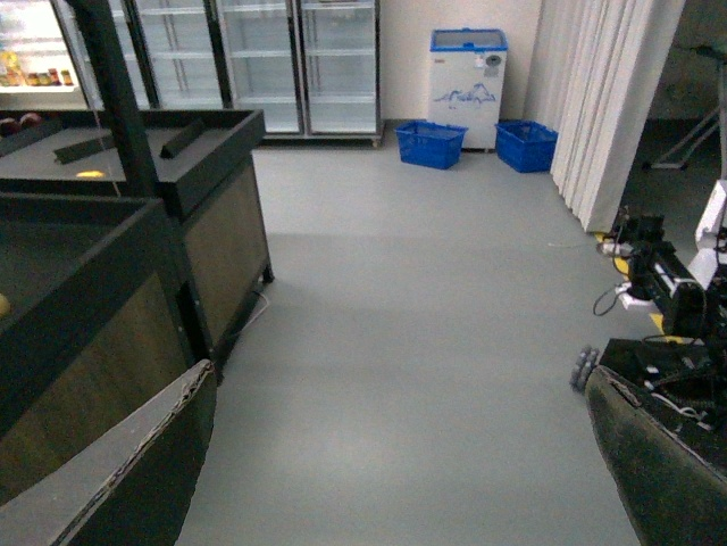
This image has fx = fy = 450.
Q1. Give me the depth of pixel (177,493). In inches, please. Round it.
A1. 3in

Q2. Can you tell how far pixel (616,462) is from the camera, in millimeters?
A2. 89mm

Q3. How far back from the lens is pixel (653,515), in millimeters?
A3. 80mm

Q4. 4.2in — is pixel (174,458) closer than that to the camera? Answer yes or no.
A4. Yes

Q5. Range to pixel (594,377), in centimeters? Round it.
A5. 10cm

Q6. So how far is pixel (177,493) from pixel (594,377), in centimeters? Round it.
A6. 9cm

